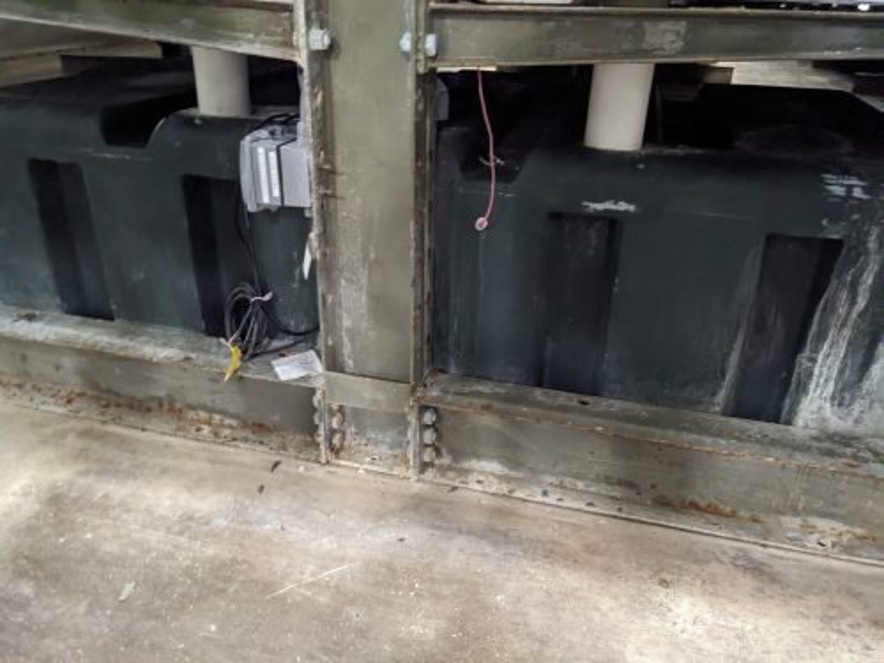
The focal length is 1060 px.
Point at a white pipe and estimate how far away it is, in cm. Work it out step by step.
Position in the image: (617, 106)
Edges: (609, 149), (628, 62)
Size in pixels = √((628 − 609)² + (149 − 62)²) = 89 px
True size ≈ 16.9 cm
Depth = focal length × true size / size in pixels = 1060 × 16.9 / 89 = 201.3 cm
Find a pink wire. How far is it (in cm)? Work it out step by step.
Position in the image: (490, 158)
Edges: (480, 69), (487, 227)
Size in pixels = √((487 − 480)² + (227 − 69)²) = 158 px
True size ≈ 30.1 cm
Depth = focal length × true size / size in pixels = 1060 × 30.1 / 158 = 201.9 cm
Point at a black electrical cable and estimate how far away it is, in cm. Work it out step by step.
Position in the image: (255, 304)
Edges: (239, 200), (264, 352)
Size in pixels = √((264 − 239)² + (352 − 200)²) = 154 px
True size ≈ 33.7 cm
Depth = focal length × true size / size in pixels = 1060 × 33.7 / 154 = 232.0 cm
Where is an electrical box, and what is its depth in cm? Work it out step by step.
Position in the image: (274, 167)
Edges: (273, 207), (278, 122)
Size in pixels = √((278 − 273)² + (207 − 122)²) = 85 px
True size ≈ 16.3 cm
Depth = focal length × true size / size in pixels = 1060 × 16.3 / 85 = 203.3 cm
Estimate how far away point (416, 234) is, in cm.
198.8
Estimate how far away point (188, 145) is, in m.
2.17
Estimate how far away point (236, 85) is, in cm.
223.0
